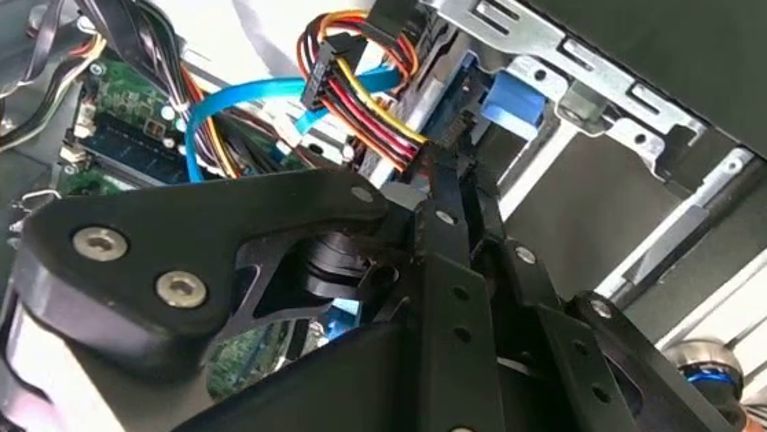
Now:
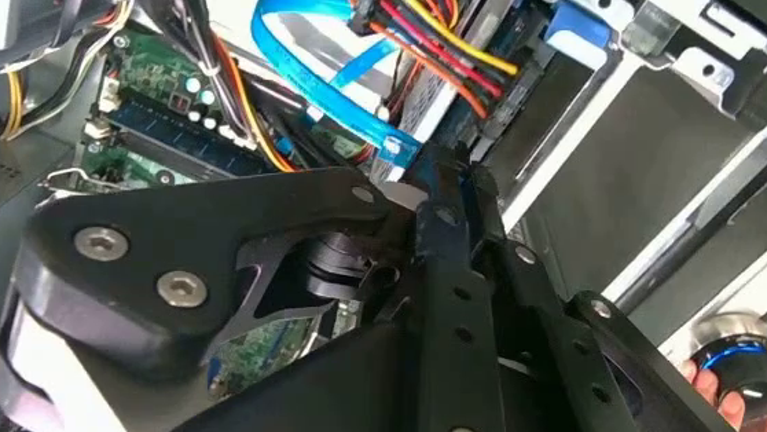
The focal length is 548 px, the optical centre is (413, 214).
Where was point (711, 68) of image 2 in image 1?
[643, 137]
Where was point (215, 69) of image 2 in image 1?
[184, 105]
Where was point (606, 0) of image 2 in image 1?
[542, 74]
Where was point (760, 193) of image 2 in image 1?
[688, 256]
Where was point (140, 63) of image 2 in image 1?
[117, 90]
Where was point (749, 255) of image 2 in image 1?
[681, 311]
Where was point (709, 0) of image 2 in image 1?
[634, 81]
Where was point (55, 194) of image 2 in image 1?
hidden
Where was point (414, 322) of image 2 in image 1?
on the gripper
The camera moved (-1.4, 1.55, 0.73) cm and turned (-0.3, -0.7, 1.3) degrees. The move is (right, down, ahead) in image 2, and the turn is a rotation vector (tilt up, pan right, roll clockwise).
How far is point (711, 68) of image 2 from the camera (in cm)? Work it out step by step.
Same point in image 1: (643, 137)
Lens distortion: small
Corrected for the turn = (643, 137) rotated by (0.3, 0.7, -1.3) degrees = (649, 128)
Parallax in x = 649 - 711 = -62 px
Pixels from centre = 649 - 413 = 236 px
Depth = (focal length * move right - pixels from centre * move ahead) / parallax = (548 * (-1.4) - 236 * 0.73) / (-62) = (-767.2 - 172.28) / (-62) = -939.48 / (-62) = 15.2 cm
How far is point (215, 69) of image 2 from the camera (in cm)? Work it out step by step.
Same point in image 1: (184, 105)
Lens distortion: small
Corrected for the turn = (184, 105) rotated by (0.3, 0.7, -1.3) degrees = (189, 108)
Parallax in y = 108 - 69 = 39 px
Pixels from centre = 108 - 214 = -106 px
Depth = (focal length * move down - pixels from centre * move ahead) / parallax = (548 * 1.55 - (-106) * 0.73) / 39 = (849.4 - (-77.38)) / 39 = 926.78 / 39 = 23.8 cm
